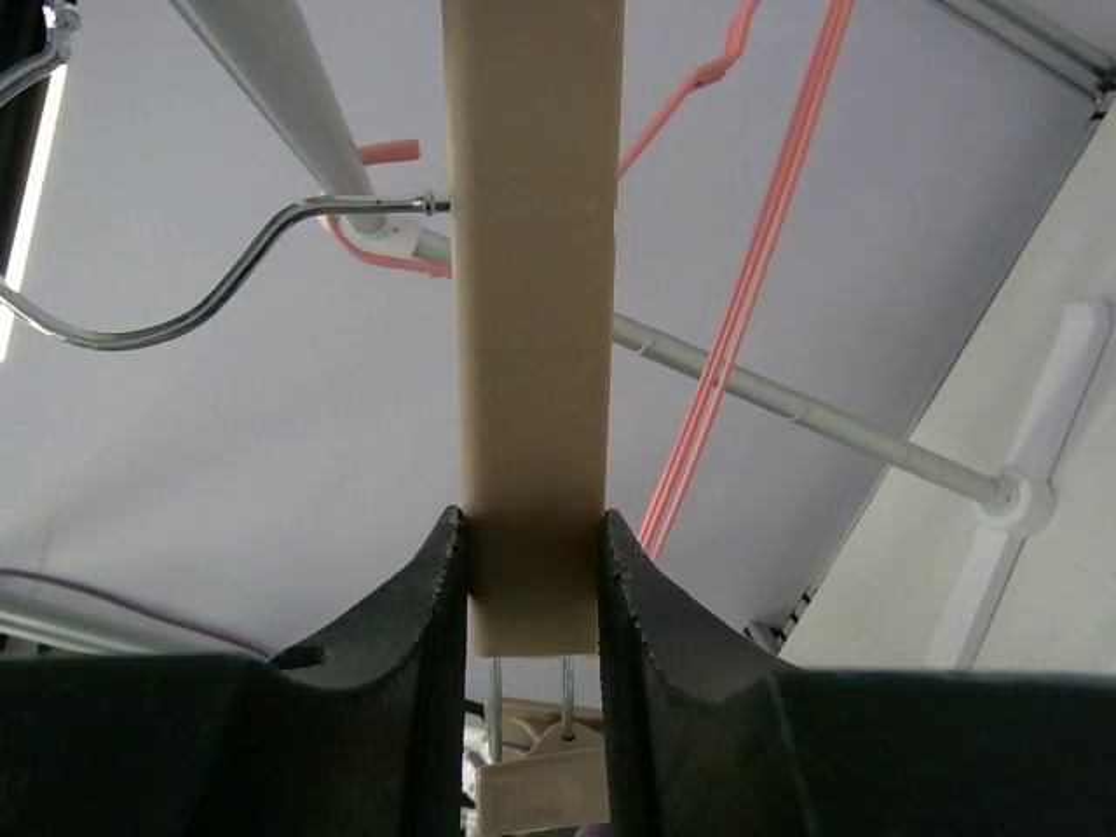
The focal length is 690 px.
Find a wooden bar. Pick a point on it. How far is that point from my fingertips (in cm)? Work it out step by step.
Where the fingertips would meet: at (540, 517), depth ≈ 14.9 cm
Wooden bar: at (532, 65), depth ≈ 10.8 cm
Ahead = object depth - fingertip depth = 10.8 - 14.9 = -4.1 cm
Right of the fingertips ≈ 0.0 cm
Down from the fingertips ≈ -7.7 cm
Straight-line distance = √(ahead² + right² + down²) = √((-4.1)² + 0.0² + (-7.7)²) = 8.7 cm
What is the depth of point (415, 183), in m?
0.672
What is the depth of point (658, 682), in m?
0.063
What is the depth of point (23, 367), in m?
0.698
